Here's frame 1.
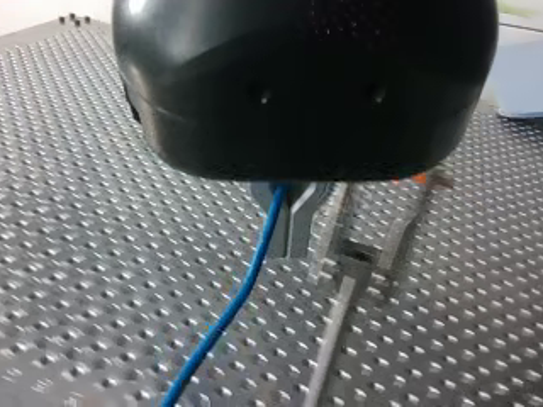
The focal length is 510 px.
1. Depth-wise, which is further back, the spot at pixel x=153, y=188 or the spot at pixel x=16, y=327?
The spot at pixel x=153, y=188.
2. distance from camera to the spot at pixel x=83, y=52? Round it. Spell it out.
Seventy-four centimetres.
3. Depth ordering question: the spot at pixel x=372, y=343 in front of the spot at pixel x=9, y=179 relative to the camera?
Yes.
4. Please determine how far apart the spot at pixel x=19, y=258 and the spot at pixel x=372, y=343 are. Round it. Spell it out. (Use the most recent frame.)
Twenty-five centimetres.
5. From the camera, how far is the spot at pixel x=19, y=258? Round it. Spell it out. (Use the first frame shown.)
Thirty-five centimetres.
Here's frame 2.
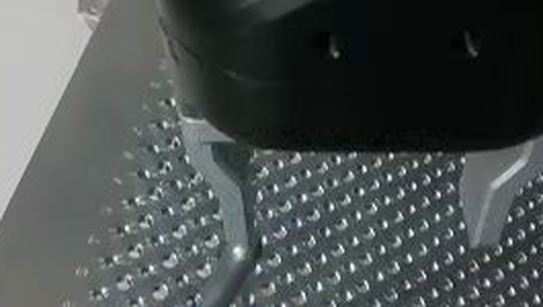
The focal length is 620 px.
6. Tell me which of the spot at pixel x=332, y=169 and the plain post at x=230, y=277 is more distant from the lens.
The spot at pixel x=332, y=169.
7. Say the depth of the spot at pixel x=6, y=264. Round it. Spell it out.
Thirty-four centimetres.
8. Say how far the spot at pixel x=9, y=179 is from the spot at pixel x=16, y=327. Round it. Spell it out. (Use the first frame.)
Eighteen centimetres.
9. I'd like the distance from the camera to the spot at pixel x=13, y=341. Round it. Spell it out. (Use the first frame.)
Twenty-nine centimetres.
